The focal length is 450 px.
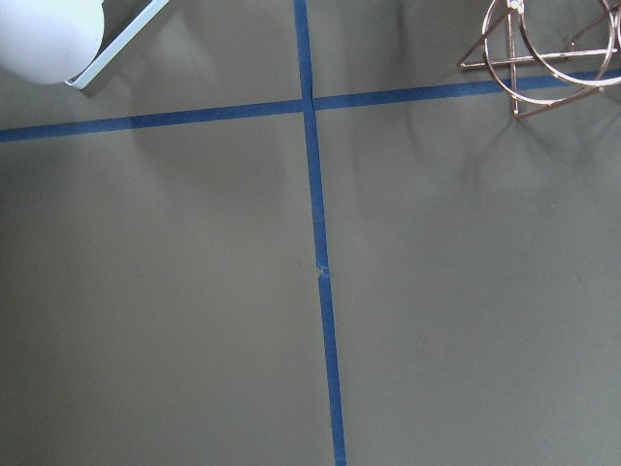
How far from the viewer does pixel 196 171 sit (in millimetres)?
370

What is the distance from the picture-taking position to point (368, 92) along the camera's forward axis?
1.179 ft

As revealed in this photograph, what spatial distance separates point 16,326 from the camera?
389mm

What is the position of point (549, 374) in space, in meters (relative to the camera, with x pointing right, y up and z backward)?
(0.199, -0.116, -0.376)

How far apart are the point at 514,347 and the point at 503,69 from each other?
0.737ft

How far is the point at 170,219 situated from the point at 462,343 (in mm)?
264

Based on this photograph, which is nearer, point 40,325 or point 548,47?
point 548,47

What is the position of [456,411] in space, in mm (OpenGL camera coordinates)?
(123, -149, -382)

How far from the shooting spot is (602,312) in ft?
1.21

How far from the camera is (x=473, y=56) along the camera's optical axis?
1.158ft

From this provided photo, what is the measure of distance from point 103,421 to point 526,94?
17.62 inches

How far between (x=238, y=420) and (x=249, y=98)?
0.892 ft

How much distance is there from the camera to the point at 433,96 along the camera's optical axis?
358mm

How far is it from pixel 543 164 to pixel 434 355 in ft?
0.59

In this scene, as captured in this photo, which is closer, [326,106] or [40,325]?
[326,106]

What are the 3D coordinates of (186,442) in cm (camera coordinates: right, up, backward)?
(-10.8, -18.0, -39.3)

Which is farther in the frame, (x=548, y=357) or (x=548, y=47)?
(x=548, y=357)

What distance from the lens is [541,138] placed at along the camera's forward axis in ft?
1.17

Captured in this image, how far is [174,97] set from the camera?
14.38 inches

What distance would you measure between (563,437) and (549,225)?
181 mm

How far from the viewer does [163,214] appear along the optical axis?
0.38 meters
